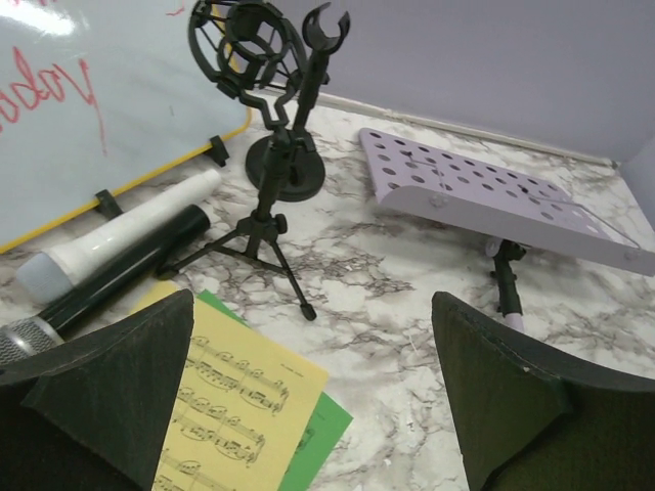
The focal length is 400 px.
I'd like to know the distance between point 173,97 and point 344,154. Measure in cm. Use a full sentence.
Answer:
The straight-line distance between point 173,97 and point 344,154 is 25.8 centimeters.
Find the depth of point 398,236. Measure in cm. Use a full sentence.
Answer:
Along the camera's viewing axis, point 398,236 is 56.2 centimeters out.
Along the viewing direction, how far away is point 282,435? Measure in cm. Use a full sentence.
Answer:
The range from the camera to point 282,435 is 38.4 centimeters.
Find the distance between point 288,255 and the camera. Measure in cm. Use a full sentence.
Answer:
The depth of point 288,255 is 49.2 centimeters.
